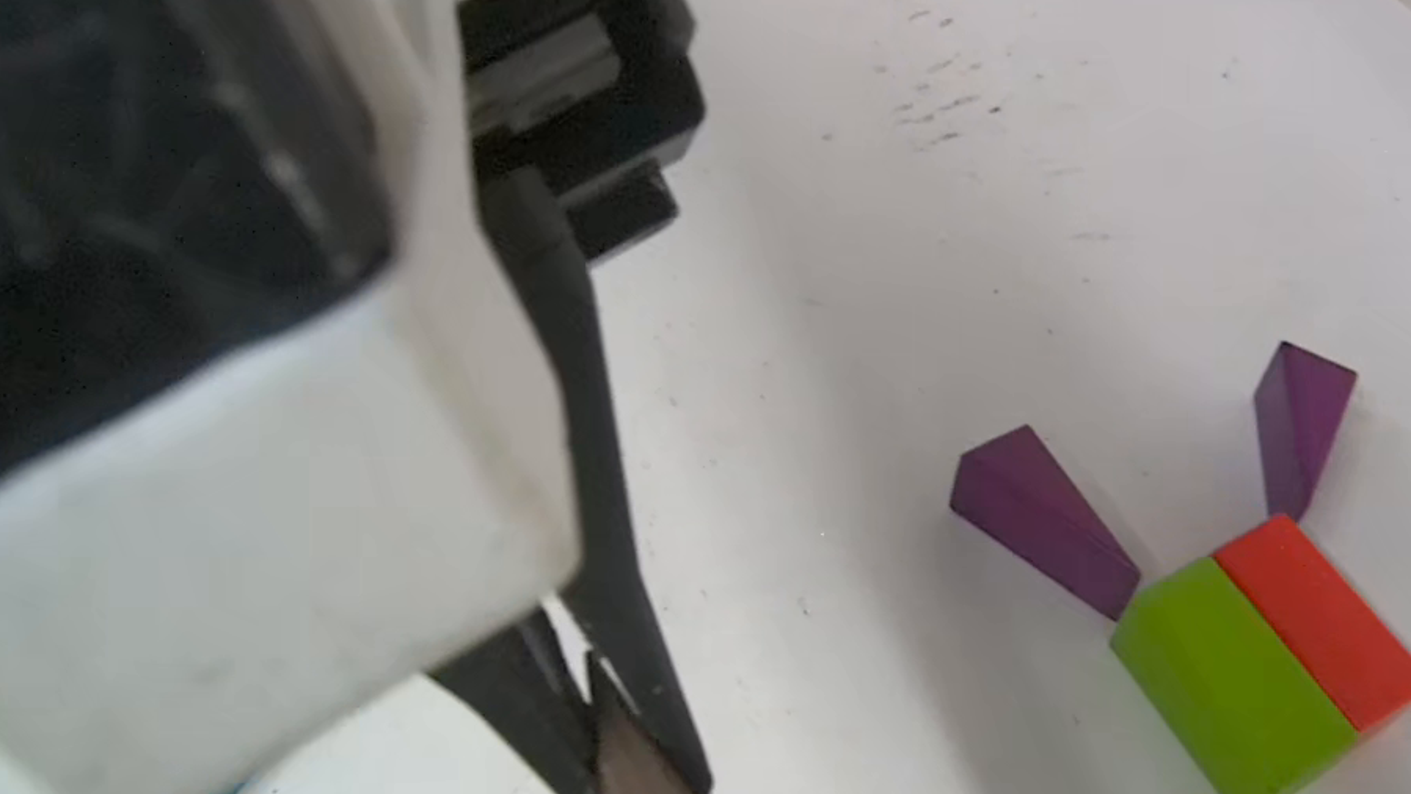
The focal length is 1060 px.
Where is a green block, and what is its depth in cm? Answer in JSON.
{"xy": [1257, 722], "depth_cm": 28.5}
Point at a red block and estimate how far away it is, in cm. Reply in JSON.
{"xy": [1342, 644], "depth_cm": 29.8}
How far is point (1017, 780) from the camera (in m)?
0.305
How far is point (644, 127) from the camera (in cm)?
14.3
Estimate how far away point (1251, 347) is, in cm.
39.9
